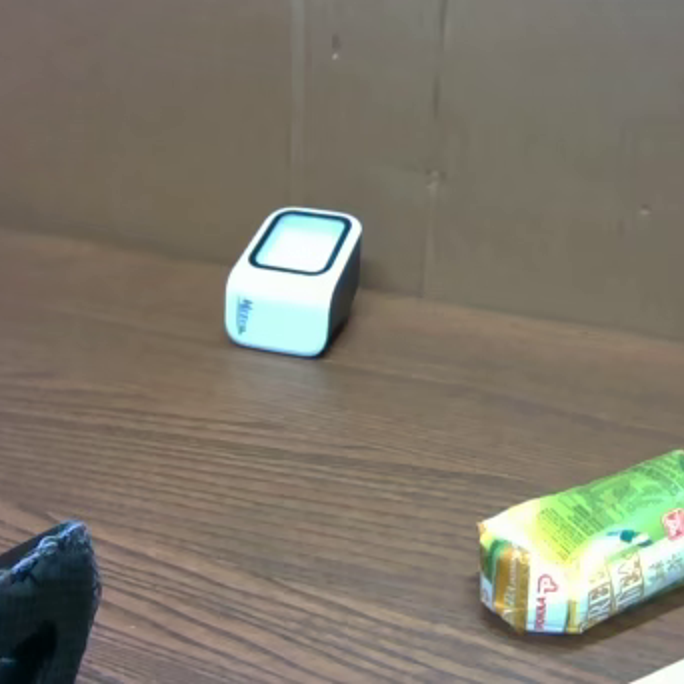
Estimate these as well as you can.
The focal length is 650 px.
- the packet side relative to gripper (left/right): Right
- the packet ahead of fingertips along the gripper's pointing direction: 6 inches
